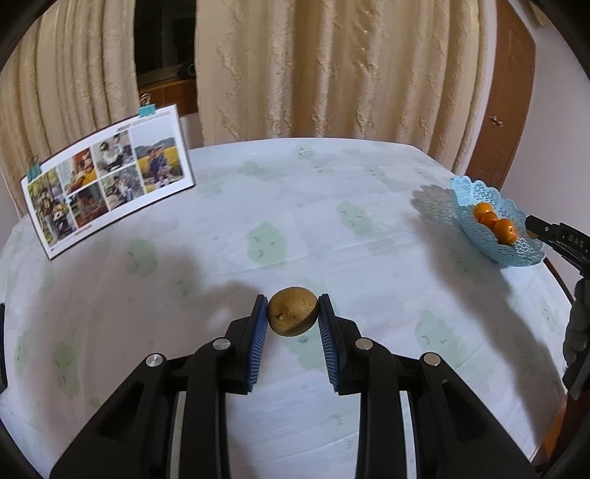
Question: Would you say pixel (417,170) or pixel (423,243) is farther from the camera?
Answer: Pixel (417,170)

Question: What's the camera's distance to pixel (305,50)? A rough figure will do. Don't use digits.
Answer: Forty-eight centimetres

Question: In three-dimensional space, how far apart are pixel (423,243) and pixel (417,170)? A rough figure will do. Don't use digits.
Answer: Twenty-six centimetres

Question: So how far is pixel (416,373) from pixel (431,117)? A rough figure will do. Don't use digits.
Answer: Ninety-nine centimetres

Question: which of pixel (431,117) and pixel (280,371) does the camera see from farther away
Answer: Pixel (431,117)

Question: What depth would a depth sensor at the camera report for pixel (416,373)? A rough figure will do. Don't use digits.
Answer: Six centimetres

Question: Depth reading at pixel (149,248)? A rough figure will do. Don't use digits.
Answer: Twenty-three centimetres

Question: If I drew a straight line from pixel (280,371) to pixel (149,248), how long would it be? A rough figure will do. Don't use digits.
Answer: Twenty centimetres

